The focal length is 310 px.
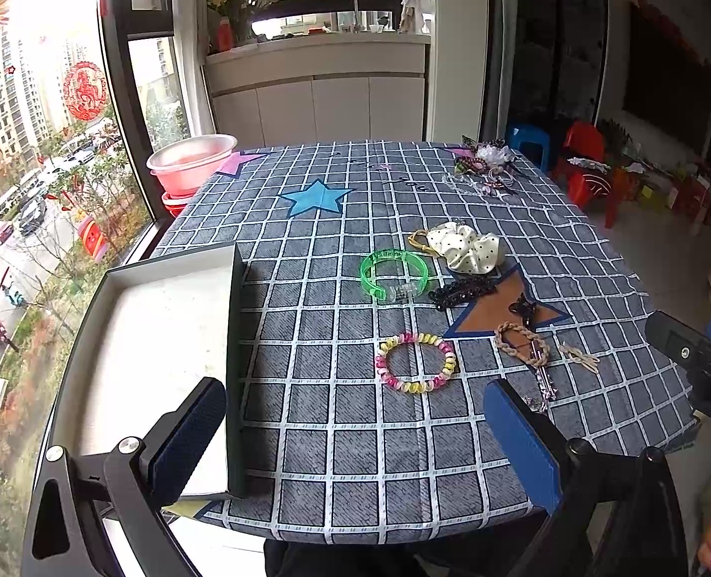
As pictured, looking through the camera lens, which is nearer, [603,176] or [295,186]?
[295,186]

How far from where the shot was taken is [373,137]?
1.525 meters

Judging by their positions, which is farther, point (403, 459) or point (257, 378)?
point (257, 378)

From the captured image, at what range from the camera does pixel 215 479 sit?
192mm

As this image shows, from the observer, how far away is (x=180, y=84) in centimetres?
114.1

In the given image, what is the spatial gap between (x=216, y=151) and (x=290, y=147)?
719 mm

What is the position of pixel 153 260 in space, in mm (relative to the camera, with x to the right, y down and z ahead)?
(-272, -39, 350)

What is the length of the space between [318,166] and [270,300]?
37.4 centimetres

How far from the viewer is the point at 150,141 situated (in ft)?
3.348

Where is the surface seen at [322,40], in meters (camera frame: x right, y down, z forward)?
(-0.154, -1.189, 1.117)

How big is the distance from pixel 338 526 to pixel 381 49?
167.2 centimetres

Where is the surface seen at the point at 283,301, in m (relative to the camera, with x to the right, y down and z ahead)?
(-0.078, 0.015, 0.330)

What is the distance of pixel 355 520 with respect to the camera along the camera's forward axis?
0.175m

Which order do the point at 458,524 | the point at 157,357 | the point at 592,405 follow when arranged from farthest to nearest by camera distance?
the point at 157,357
the point at 592,405
the point at 458,524

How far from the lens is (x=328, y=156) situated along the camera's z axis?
0.633 metres

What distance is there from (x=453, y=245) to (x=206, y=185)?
0.506 meters

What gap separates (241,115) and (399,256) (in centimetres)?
147.4

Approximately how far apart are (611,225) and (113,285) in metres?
2.227

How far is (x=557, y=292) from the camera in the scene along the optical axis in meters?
0.325

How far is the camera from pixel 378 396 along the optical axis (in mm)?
250

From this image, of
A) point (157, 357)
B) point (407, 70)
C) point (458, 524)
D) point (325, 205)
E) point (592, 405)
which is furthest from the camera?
point (407, 70)

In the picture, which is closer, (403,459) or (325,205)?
(403,459)

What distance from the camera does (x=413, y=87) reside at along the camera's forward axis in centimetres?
131.8
